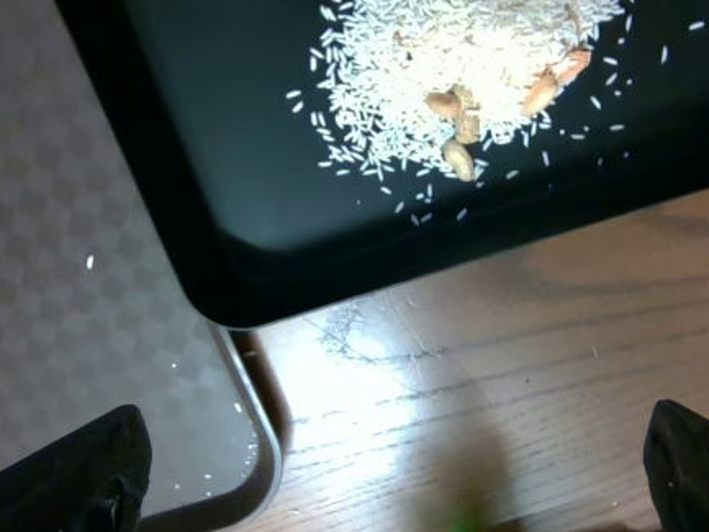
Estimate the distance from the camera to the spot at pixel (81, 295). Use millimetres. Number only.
275
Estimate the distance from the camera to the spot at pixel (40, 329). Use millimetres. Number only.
282
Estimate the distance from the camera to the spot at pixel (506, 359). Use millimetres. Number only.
276
